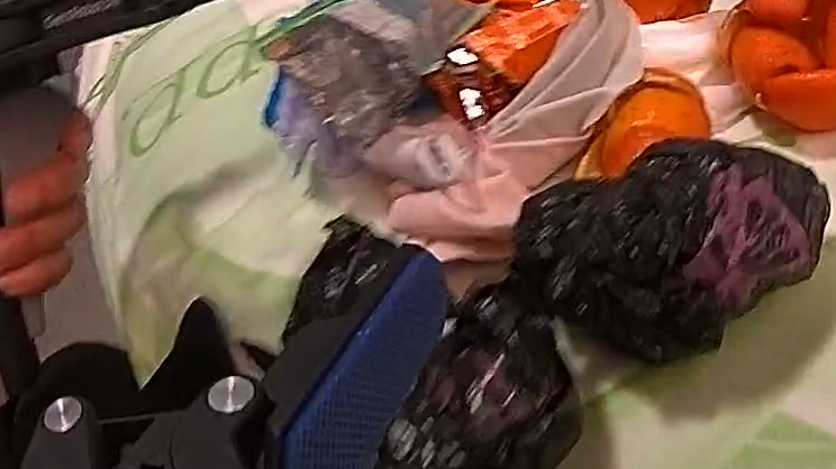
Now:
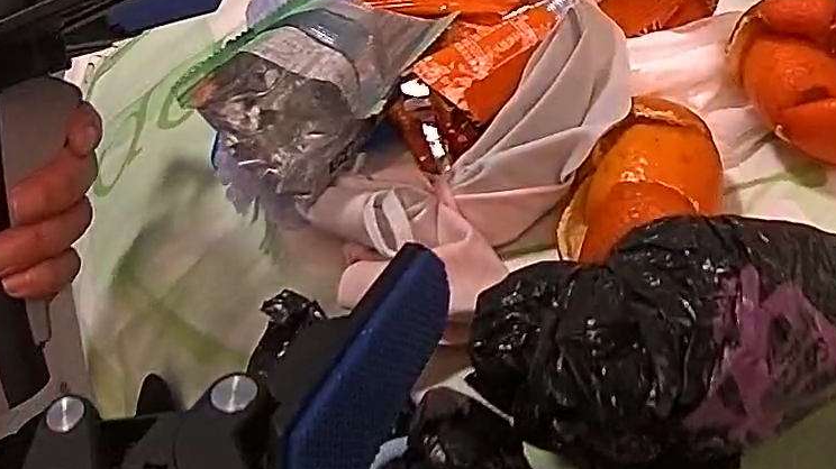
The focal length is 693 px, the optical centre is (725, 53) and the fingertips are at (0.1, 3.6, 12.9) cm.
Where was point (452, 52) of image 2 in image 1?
[495, 27]
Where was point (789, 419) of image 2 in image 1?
[760, 287]
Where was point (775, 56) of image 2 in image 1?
[757, 40]
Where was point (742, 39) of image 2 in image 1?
[731, 28]
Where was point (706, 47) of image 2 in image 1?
[702, 34]
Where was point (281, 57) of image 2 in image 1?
[357, 20]
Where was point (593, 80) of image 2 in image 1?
[613, 53]
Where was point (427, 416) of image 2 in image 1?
[479, 289]
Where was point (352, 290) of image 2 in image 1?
[402, 215]
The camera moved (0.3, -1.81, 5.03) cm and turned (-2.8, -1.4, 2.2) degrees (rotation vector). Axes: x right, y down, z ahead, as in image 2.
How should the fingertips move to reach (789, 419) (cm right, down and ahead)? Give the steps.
Same point in image 1: (760, 287)
Lens distortion: too large to triangulate
Depth ≈ 11.2 cm
Right of the camera ≈ 1.2 cm
Down from the camera ≈ 6.6 cm
Offset = (right, down, depth) - fingertips = (1.2, 6.6, 11.2) - (0.1, 3.6, 12.9) = (1.1, 3.0, -1.7) cm
Would closing now pinch that exact spot? no
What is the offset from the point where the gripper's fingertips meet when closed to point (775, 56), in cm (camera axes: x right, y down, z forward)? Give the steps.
Same point in image 1: (757, 40)
Lens distortion: small
Without the rotation = (757, 40) rotated by (2.8, 1.4, -2.2) degrees = (773, 4)
Parallax in y = 4 - 56 = -52 px
Pixels from centre = 4 - 53 = -49 px
Depth = (focal length · move down - pixels from centre · move ahead) / parallax = (693 · (-1.81) - (-49) · 5.03) / (-52) = (-1254.33 - (-246.47)) / (-52) = -1007.86 / (-52) = 19.4 cm
Right of the camera = (x - centre x) · depth / focal length = (775 - 725) · 19.4 / 693 = 1.4 cm
Down from the camera = (y - centre y) · depth / focal length = (56 - 53) · 19.4 / 693 = 0.1 cm
Offset = (right, down, depth) - fingertips = (1.4, 0.1, 19.4) - (0.1, 3.6, 12.9) = (1.3, -3.5, 6.5) cm
Would closing now pinch that exact spot? no
